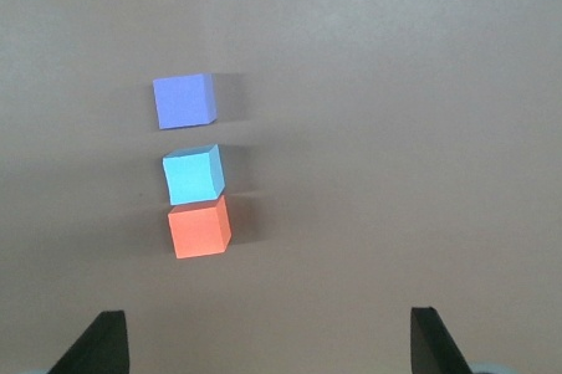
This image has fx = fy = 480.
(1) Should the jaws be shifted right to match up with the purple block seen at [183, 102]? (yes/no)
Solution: no
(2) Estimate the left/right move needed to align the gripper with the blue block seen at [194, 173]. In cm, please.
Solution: 11.6 centimetres left
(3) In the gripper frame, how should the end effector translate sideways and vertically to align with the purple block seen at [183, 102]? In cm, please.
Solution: 12.6 centimetres left and 5.9 centimetres up
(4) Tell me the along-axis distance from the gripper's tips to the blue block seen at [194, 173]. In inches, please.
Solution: 16.7 inches
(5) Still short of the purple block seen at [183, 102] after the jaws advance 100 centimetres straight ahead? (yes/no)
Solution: no
